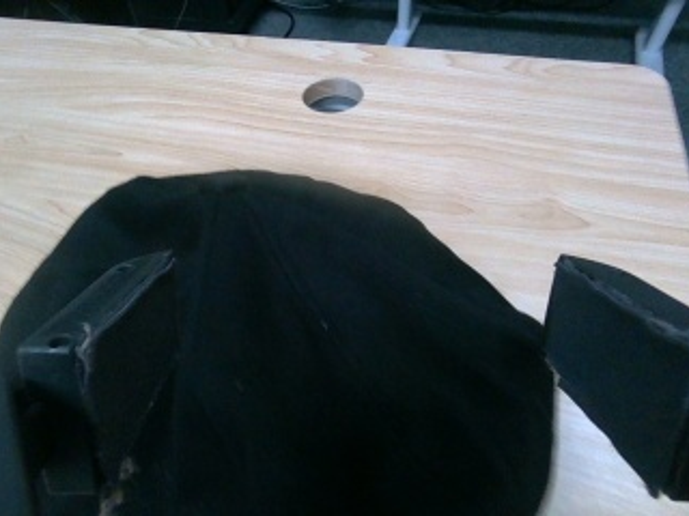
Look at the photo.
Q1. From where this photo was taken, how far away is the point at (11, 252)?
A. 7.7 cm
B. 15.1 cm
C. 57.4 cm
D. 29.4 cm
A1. D

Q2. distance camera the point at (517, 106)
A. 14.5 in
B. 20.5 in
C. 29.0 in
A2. A

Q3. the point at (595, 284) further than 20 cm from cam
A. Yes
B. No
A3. B

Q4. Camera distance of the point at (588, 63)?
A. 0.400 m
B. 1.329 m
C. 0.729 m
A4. A

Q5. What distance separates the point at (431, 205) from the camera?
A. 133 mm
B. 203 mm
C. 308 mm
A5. C

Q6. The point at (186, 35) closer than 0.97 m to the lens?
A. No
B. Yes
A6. B

